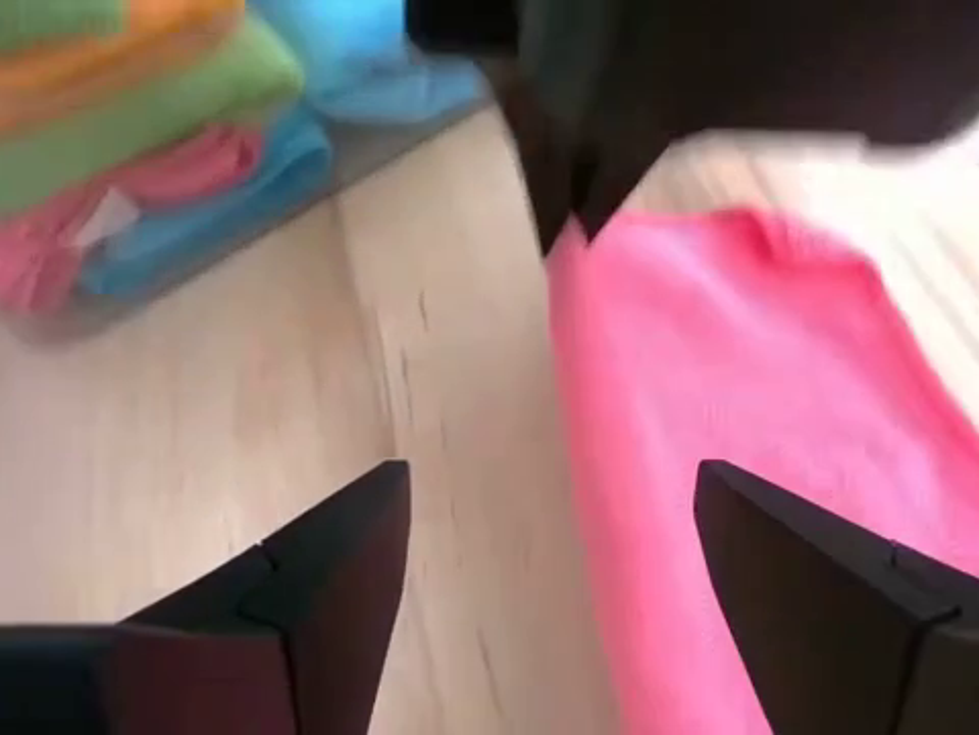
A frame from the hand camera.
**Question:** In the wrist view, how should the gripper be shifted to sit in line with the blue towel seen at x=172, y=241? (in cm)
**Answer:** The move is 11.9 cm to the left and 1.9 cm up.

**Question:** hand lined up w/ the pink cloth seen at x=739, y=358 to within 5 cm? Return a boolean.
**Answer:** false

**Question:** Current distance from fingertips to the green towel seen at x=1, y=176? (in cm)
**Answer:** Around 16.5 cm, I'd say.

**Question:** How far is the pink cloth seen at x=739, y=358 beyond where the jaws currently end, along the gripper axis? (in cm)
**Answer:** Still 10.0 cm.

